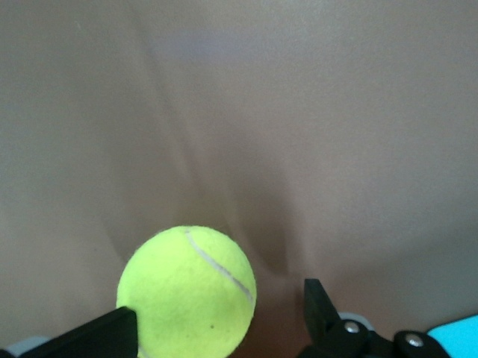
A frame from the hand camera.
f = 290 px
The three-part move needed to put the fingertips on the yellow-green tennis ball @ 188,281 is 0.01 m to the left, 0.02 m up and 0.04 m back.
